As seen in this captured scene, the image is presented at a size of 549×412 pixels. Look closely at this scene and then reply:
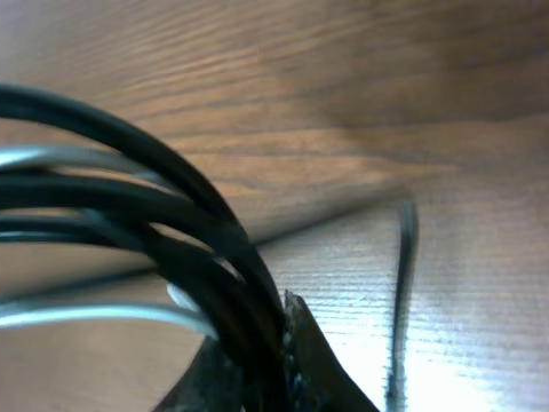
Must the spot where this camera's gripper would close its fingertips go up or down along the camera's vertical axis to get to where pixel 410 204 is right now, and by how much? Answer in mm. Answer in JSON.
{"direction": "up", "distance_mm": 35}

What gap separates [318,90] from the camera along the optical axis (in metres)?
0.21

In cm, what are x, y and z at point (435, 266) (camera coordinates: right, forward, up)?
(7.9, 18.8, -3.0)

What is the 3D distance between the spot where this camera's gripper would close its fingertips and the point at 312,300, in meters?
0.12

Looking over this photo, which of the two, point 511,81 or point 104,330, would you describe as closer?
point 511,81

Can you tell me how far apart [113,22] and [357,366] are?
288 mm

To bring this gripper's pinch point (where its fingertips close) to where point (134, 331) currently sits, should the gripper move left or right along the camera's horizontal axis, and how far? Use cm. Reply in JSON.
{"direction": "left", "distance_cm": 9.8}

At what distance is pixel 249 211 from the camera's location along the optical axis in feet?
0.75

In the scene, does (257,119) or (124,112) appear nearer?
(257,119)

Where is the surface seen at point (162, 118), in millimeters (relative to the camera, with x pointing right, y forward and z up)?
(-78, 254, 61)

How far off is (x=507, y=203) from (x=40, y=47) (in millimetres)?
361

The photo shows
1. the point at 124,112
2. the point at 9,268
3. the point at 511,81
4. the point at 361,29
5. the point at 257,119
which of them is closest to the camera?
the point at 511,81

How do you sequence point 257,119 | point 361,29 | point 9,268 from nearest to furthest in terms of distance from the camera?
point 361,29 < point 257,119 < point 9,268

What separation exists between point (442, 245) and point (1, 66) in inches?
15.52

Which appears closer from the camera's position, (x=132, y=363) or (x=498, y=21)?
(x=498, y=21)

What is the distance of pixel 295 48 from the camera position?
215mm

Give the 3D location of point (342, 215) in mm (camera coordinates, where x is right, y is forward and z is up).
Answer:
(37, 206, -5)

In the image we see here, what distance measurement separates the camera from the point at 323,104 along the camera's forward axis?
0.685ft

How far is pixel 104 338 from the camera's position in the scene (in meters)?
0.28

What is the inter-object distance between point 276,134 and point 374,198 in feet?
0.22

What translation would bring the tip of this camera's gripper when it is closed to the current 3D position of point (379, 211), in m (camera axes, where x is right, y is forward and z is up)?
(0.060, 0.103, 0.032)

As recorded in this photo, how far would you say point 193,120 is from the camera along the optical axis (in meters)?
0.24

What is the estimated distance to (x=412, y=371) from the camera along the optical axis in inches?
7.60

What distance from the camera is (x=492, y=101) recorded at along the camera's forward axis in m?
0.18

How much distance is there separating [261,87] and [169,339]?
0.18 meters

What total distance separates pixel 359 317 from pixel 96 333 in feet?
0.68

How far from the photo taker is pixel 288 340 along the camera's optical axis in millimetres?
73
